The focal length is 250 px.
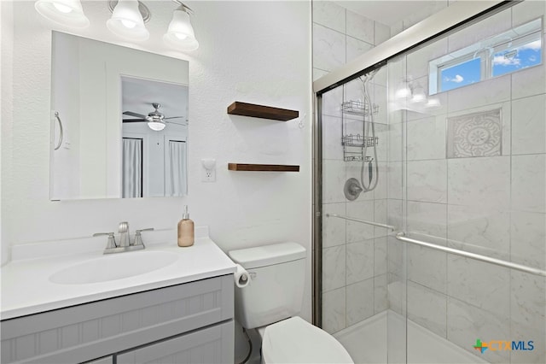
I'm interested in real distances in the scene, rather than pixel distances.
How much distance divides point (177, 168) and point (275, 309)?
0.93 meters

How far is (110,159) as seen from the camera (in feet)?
3.91

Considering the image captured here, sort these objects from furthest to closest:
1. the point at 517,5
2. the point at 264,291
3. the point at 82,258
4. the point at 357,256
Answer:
the point at 357,256 > the point at 264,291 > the point at 82,258 > the point at 517,5

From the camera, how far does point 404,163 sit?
1.35m

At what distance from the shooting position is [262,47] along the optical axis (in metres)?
1.60

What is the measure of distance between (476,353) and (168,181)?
1.87 meters

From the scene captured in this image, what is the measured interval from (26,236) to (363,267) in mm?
1767

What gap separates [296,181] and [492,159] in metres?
1.02

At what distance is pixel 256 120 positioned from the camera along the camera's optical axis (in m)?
1.56

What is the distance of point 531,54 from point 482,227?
734 millimetres

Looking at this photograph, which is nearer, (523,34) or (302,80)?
(523,34)

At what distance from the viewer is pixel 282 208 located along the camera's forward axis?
1.66 m

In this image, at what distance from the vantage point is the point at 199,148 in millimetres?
1392

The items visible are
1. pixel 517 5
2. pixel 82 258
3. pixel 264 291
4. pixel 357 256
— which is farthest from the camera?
pixel 357 256

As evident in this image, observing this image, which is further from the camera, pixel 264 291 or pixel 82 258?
pixel 264 291

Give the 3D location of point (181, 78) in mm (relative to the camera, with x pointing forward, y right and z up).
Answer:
(1333, -488, 551)

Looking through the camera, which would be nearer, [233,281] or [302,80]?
[233,281]

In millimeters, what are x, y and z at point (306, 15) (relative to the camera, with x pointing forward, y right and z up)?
(1790, 241, 1185)

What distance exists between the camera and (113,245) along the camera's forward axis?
1157mm

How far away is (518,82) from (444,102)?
10.9 inches

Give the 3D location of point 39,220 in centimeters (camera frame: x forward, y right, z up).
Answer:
(108, -101, -17)

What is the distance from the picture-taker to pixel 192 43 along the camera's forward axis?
1.31 metres

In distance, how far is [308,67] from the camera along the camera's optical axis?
1.78m
